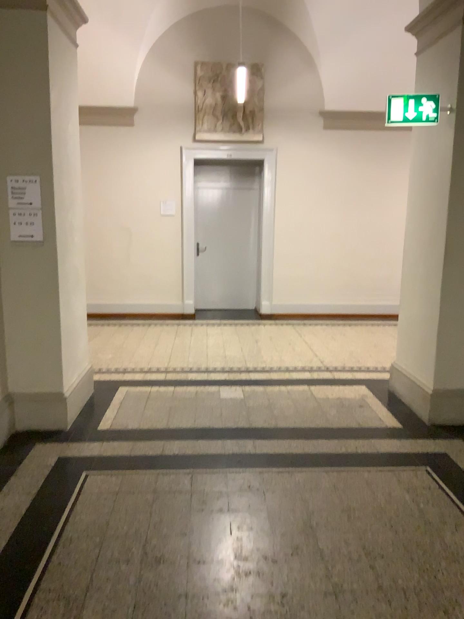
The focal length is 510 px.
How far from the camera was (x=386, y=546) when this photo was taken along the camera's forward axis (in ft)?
7.76

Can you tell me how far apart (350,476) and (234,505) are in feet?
2.45

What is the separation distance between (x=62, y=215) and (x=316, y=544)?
8.43 ft

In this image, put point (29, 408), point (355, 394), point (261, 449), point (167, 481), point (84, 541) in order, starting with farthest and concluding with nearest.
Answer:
point (355, 394)
point (29, 408)
point (261, 449)
point (167, 481)
point (84, 541)

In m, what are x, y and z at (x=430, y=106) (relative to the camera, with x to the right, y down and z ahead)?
(1.40, -1.38, 3.61)

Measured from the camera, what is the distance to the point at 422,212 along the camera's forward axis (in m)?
4.00

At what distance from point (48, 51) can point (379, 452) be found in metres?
3.32

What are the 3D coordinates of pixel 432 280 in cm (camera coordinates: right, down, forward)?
(155, -17, 396)

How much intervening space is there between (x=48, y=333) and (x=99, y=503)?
1.35m

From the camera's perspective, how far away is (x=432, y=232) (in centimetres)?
395

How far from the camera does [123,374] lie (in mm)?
4773

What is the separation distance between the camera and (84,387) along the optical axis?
4.31m

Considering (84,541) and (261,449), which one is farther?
(261,449)

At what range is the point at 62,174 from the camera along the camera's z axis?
346 centimetres

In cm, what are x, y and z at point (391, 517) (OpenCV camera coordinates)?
(81, 108, 259)

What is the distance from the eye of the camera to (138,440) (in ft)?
11.2

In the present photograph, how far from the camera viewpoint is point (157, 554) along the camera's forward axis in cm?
230

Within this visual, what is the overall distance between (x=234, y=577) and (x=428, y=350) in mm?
2403

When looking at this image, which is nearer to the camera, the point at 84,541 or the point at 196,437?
the point at 84,541

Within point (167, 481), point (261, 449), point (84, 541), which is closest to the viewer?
point (84, 541)

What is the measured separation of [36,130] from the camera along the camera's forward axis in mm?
3361

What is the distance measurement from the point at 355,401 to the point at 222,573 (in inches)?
88.6
